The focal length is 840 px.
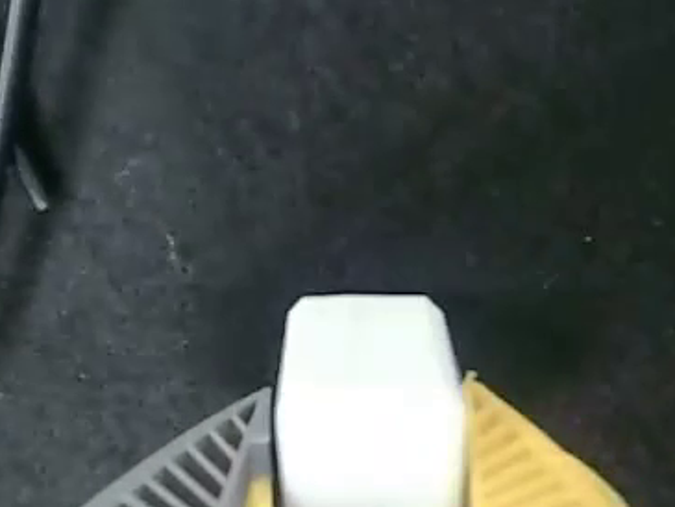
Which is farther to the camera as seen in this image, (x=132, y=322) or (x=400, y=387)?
(x=132, y=322)

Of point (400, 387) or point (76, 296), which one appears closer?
point (400, 387)

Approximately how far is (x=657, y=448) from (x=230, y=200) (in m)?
0.072

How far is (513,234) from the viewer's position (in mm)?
117

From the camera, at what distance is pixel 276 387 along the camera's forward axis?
124 mm

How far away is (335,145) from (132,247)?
0.107 feet

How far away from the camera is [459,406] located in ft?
0.340

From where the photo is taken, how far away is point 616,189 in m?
0.115

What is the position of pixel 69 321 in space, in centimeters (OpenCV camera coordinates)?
(-4.0, 1.0, 12.4)

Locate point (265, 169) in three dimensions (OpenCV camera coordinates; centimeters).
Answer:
(-1.0, -1.2, 11.6)

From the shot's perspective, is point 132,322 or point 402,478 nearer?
point 402,478

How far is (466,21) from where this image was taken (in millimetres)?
110

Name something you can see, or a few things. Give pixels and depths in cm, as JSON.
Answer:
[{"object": "white plug", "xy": [367, 502], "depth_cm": 10.4}]

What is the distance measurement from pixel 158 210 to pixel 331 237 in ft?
0.082

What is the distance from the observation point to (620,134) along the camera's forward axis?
4.44 inches

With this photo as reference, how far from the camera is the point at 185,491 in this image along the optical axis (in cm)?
9.9

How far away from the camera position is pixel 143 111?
115 millimetres

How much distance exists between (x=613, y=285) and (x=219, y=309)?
0.056 m
